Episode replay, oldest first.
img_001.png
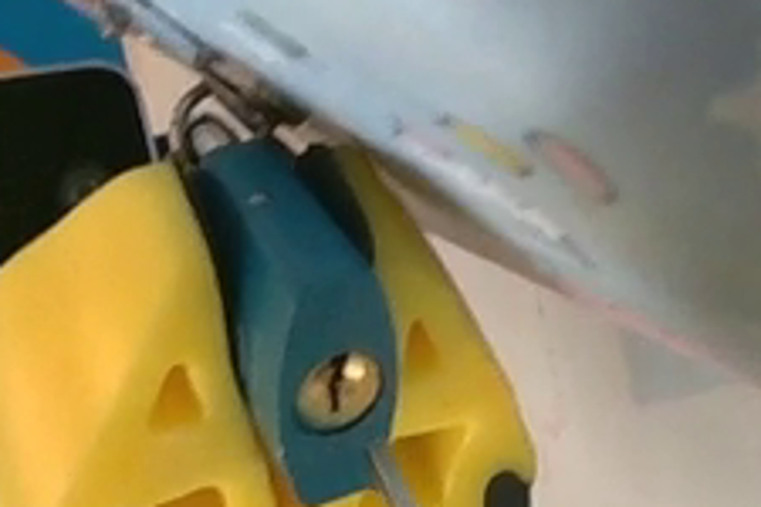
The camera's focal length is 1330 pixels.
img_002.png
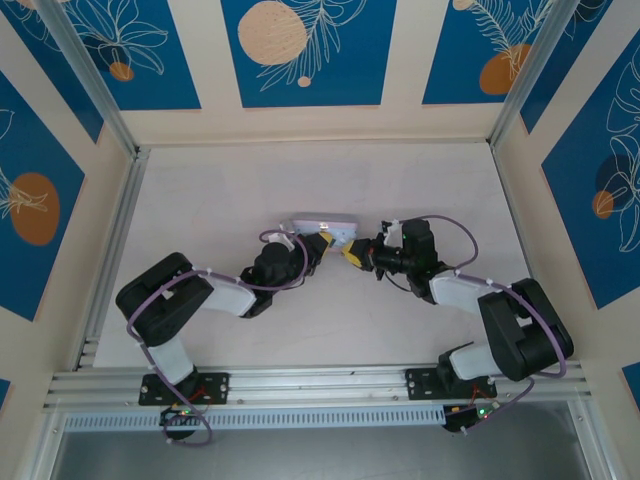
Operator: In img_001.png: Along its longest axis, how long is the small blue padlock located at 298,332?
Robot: I'd say 3.4 centimetres.
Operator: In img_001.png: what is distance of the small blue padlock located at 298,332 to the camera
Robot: About 11.1 centimetres from the camera.
